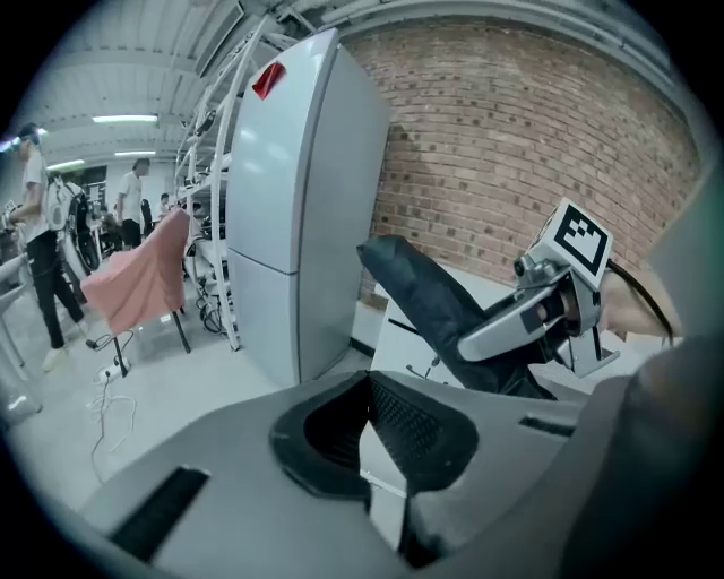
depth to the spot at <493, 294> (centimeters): 64.1
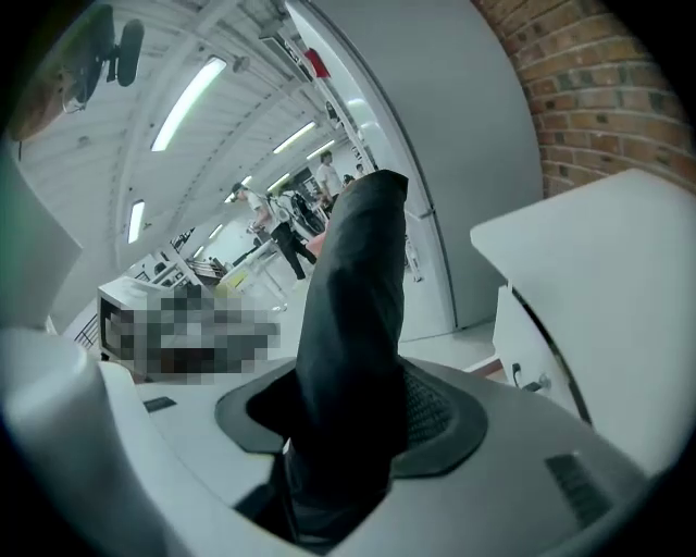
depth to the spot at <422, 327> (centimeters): 94.5
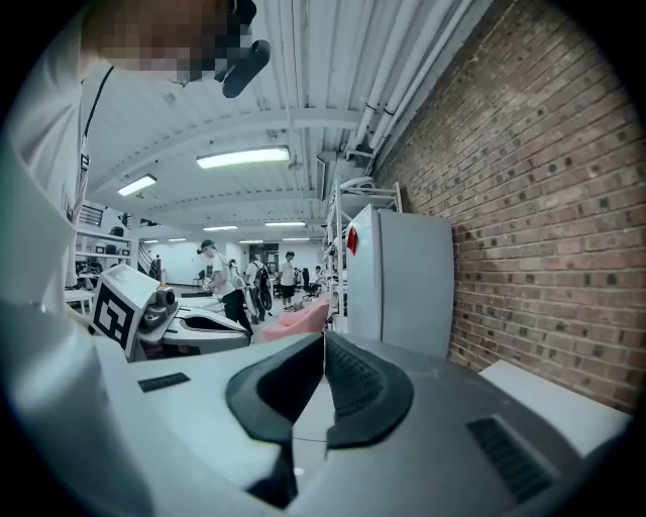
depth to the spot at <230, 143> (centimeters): 166.7
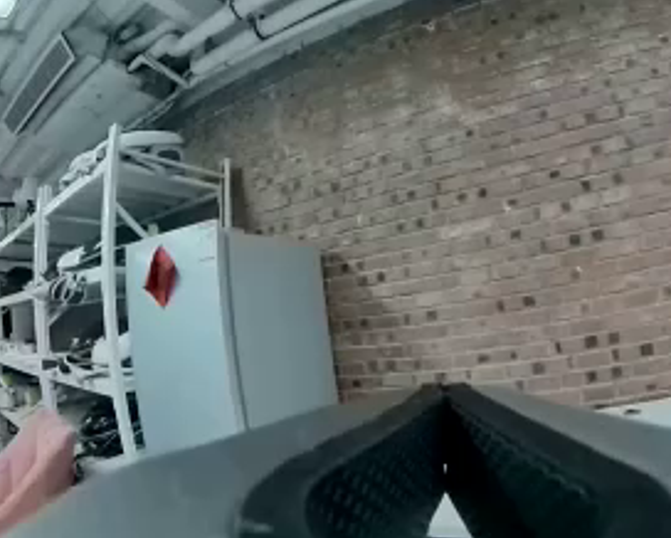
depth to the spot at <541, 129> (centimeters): 115.0
